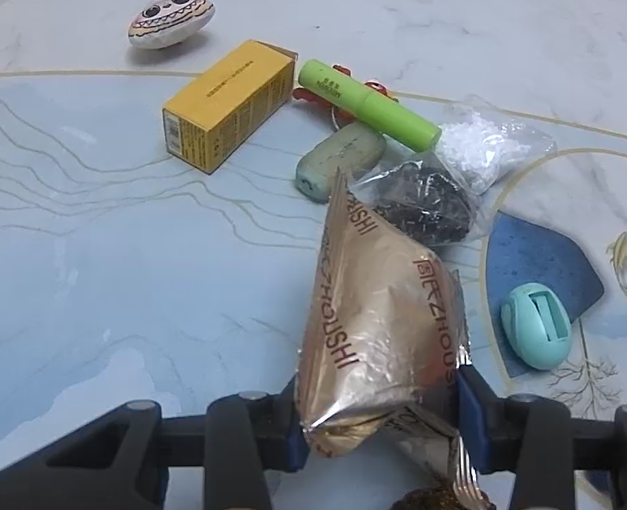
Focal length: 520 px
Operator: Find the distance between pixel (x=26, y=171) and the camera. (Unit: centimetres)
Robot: Approximately 23.8 centimetres
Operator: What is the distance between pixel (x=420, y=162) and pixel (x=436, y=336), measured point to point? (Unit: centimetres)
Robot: Approximately 13.1 centimetres
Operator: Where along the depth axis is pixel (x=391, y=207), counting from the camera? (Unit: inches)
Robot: Approximately 8.3 inches
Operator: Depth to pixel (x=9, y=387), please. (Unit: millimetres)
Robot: Approximately 181 millimetres
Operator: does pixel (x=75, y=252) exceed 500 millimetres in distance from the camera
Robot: No
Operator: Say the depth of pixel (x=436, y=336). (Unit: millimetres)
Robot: Approximately 132 millimetres
